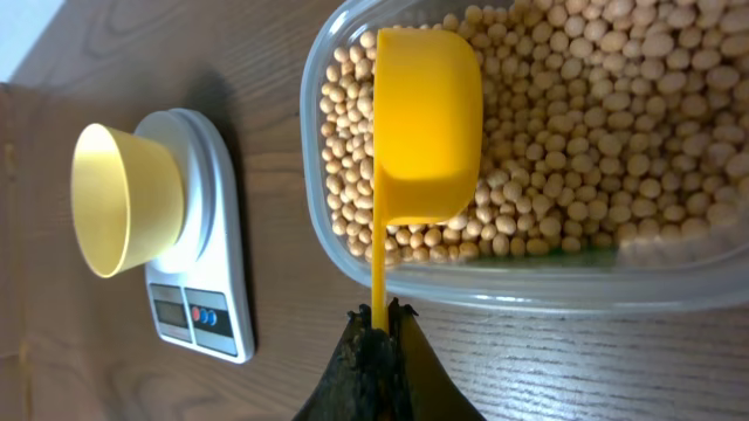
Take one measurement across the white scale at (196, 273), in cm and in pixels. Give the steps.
Real span ~ 21.6 cm
Opposite edges: (176, 108), (204, 353)
Span in the image = sqrt((204 - 176)**2 + (353 - 108)**2) = 247 px
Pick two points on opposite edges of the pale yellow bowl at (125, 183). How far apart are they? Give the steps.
Real span ~ 9.9 cm
Opposite edges: (128, 133), (128, 268)
Span in the image = 268 - 133 = 135 px
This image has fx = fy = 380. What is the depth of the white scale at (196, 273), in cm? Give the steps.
Depth = focal length * real span / span in the image = 380 * 21.6 / 247 = 33.2 cm
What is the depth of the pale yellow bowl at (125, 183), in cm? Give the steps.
Depth = focal length * real span / span in the image = 380 * 9.9 / 135 = 27.9 cm
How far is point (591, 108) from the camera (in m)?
0.13
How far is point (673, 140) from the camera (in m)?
0.12
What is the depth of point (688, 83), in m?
0.11
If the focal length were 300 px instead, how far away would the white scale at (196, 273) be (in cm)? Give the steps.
Depth = focal length * real span / span in the image = 300 * 21.6 / 247 = 26.2 cm
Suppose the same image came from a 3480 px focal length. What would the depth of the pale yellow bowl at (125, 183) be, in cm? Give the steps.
Depth = focal length * real span / span in the image = 3480 * 9.9 / 135 = 255.2 cm
